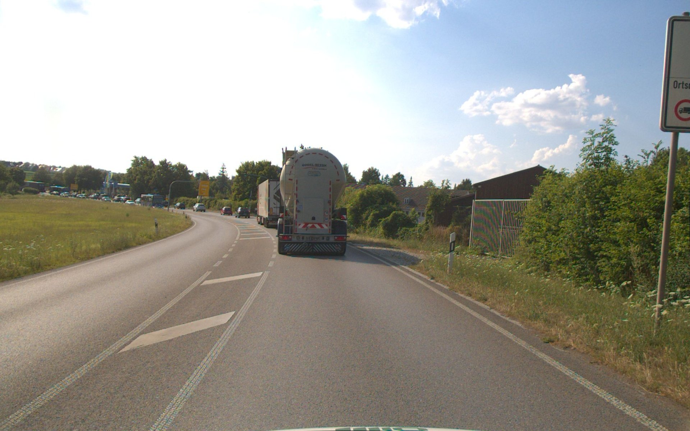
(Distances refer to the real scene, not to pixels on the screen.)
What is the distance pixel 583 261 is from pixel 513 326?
20.7 ft

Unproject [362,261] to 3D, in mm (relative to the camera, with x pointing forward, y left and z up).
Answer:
(18709, -374, -1520)

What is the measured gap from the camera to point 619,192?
13.3 m

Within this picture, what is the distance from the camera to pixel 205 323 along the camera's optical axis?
797 cm

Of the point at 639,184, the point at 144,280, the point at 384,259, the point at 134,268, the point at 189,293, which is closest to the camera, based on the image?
the point at 189,293

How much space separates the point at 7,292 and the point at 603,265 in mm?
12240

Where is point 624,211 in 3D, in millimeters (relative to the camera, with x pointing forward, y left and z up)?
(12126, -5718, 10)

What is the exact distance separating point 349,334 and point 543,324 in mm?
2725

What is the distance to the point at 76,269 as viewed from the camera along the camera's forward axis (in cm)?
1559

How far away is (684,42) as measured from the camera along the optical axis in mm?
6640

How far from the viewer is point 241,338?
23.0 feet

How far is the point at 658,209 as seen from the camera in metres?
11.7

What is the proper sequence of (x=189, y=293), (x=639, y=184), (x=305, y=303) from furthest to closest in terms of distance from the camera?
(x=639, y=184) > (x=189, y=293) > (x=305, y=303)

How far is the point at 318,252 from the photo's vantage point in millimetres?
20704

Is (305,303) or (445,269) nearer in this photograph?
(305,303)

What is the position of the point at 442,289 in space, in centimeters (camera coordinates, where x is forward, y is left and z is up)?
(1215, -193, -155)

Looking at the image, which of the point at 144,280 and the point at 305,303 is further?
the point at 144,280

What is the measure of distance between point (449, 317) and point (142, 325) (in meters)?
4.41

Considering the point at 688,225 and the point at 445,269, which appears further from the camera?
the point at 445,269

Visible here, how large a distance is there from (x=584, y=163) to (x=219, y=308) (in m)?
9.80

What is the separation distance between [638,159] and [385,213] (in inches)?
1091

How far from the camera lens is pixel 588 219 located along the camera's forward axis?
13290mm

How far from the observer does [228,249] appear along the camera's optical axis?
23817 mm
